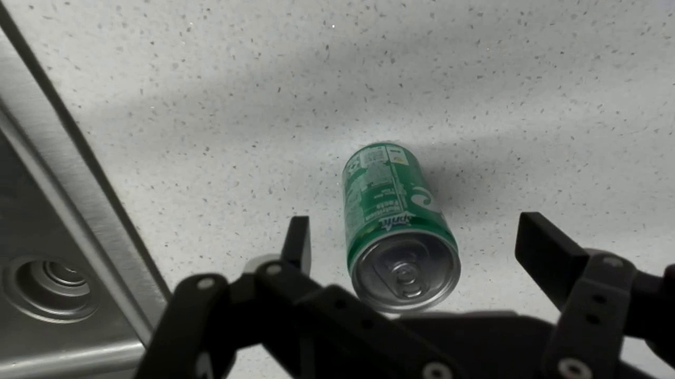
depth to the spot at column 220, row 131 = 10.0 inches.
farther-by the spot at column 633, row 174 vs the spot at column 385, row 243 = 4.6 inches.
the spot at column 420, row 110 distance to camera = 10.2 inches.
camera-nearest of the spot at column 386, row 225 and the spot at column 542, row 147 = The spot at column 386, row 225.
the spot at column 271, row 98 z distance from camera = 9.7 inches.
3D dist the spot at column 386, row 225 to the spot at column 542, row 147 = 6.5 inches.
